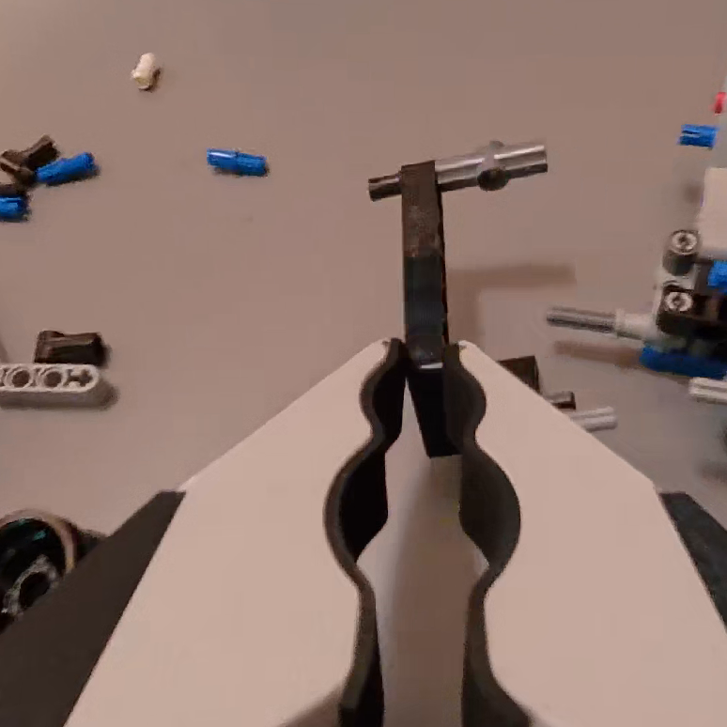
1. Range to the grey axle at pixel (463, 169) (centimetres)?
Depth: 17.2 cm.
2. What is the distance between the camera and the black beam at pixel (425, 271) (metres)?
Around 0.158 m.
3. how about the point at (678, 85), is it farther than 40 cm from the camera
no
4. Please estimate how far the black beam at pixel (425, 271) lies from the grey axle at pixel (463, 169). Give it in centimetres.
Somewhere around 3.0 cm.
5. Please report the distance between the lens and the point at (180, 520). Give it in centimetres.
Looks like 9.3 cm.
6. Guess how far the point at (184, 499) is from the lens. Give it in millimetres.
Approximately 96 mm.
